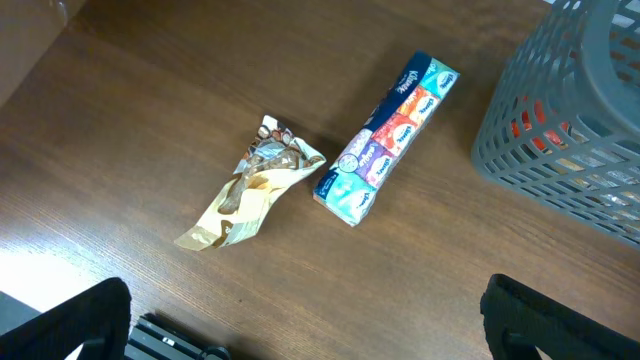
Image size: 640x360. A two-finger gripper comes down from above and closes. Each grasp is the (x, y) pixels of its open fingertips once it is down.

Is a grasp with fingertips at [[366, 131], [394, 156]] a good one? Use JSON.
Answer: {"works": false, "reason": "too_narrow"}

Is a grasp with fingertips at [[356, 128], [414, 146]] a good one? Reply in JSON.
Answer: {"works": true}

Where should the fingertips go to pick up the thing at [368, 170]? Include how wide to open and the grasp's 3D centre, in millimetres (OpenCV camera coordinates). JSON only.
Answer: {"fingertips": [[360, 119], [411, 154]], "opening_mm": 89, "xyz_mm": [93, -63, 470]}

